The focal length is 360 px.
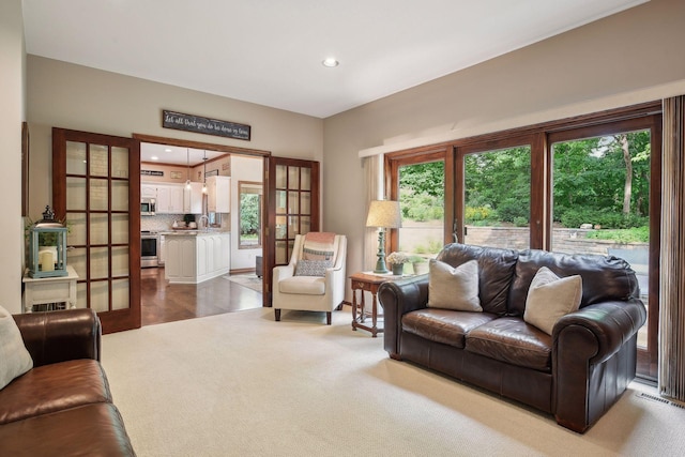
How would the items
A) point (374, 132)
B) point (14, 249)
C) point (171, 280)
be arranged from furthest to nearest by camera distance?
point (171, 280), point (374, 132), point (14, 249)

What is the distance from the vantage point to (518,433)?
209 centimetres

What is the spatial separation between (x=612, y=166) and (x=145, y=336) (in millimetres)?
4608

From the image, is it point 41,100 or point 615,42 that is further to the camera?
point 41,100

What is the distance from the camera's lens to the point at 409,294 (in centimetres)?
314

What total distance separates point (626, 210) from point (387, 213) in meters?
2.09

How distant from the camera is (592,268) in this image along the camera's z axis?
8.74ft

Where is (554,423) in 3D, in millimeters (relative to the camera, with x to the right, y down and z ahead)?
(1280, 1174, 2195)

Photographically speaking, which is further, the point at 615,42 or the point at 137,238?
the point at 137,238

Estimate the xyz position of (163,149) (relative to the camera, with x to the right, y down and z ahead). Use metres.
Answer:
(-3.90, -1.72, 7.92)

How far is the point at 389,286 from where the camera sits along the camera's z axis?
318cm

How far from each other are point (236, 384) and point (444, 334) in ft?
5.22

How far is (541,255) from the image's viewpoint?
3.00m

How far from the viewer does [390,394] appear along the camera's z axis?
2553mm

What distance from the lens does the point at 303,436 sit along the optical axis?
2.05 metres

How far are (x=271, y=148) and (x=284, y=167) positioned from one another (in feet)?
1.07

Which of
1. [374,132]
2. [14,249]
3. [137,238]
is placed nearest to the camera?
[14,249]

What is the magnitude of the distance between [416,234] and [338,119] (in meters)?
2.13

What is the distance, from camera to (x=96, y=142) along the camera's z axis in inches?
148

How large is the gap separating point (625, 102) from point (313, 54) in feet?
8.49

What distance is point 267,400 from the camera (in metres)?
2.45

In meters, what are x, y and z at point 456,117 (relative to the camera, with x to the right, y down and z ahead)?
(1.19, -1.16, 3.81)

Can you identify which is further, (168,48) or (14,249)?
(168,48)
